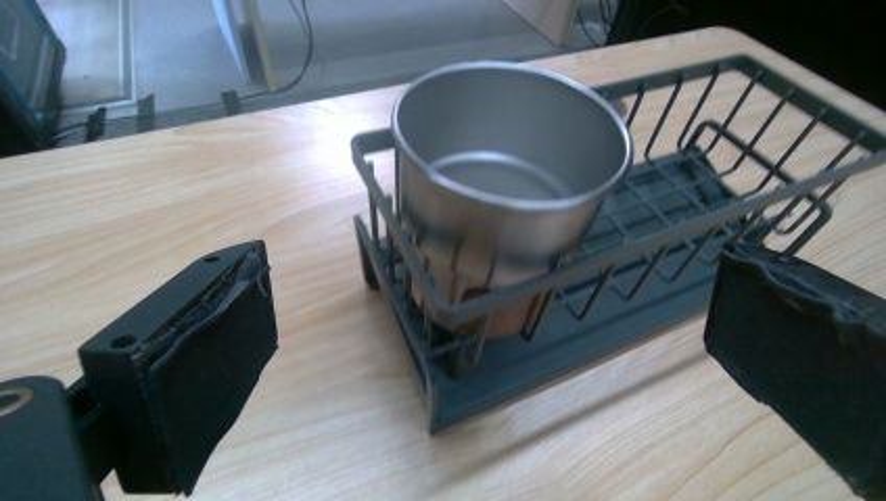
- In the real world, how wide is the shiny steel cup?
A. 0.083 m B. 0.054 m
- A. 0.083 m
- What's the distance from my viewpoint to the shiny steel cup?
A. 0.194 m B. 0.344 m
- A. 0.194 m
